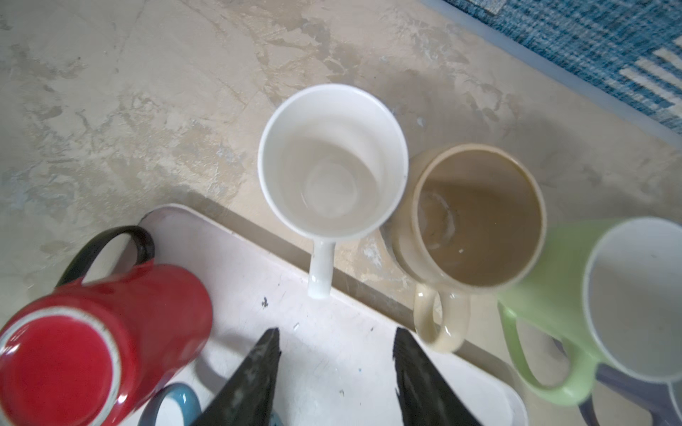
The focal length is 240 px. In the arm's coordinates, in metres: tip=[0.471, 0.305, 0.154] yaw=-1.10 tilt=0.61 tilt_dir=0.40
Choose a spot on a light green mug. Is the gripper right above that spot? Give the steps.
Light green mug: pixel (561, 294)
Spot straight below the gripper: (331, 291)
Gap right in the picture ≈ 0.133 m
Gap up in the picture ≈ 0.012 m
Picture right, in the arm's axes = (cos(yaw), sin(yaw)) = (cos(-1.10), sin(-1.10)) = (0.454, -0.891)
Picture up, in the arm's axes = (-sin(yaw), cos(yaw)) = (0.891, 0.454)
Move = gap right × picture right + gap up × picture up = 0.133 × (0.454, -0.891) + 0.012 × (0.891, 0.454) = (0.071, -0.113) m
Target = tip + move = (0.471, 0.305) + (0.071, -0.113) = (0.542, 0.192) m
Length of the move = √(0.071² + (-0.113)²) = 0.133 m
Lined up (within 0.02 m)? 0.133 ≥ 0.02, so no
